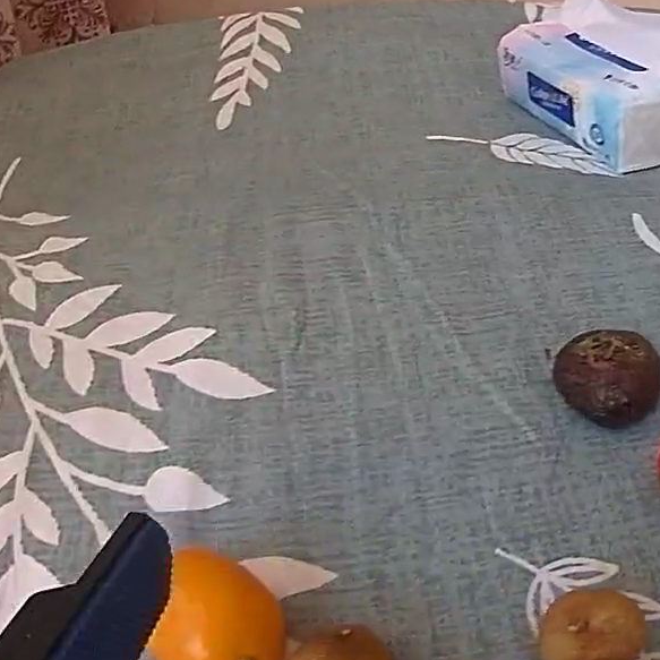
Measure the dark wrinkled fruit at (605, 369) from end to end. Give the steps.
True span ≈ 3.6 cm
Endpoints: (578, 335), (643, 415)
Apparent span = √((643 - 578)² + (415 - 335)²) = 103 px
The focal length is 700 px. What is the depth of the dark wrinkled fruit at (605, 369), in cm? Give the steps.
Distance = focal length × true span / apparent span = 700 × 3.6 / 103 = 24.5 cm
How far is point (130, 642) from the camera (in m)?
0.09
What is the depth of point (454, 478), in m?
0.22
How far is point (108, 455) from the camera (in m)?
0.23
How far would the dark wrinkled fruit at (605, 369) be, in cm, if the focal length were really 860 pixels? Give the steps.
Distance = focal length × true span / apparent span = 860 × 3.6 / 103 = 30.1 cm
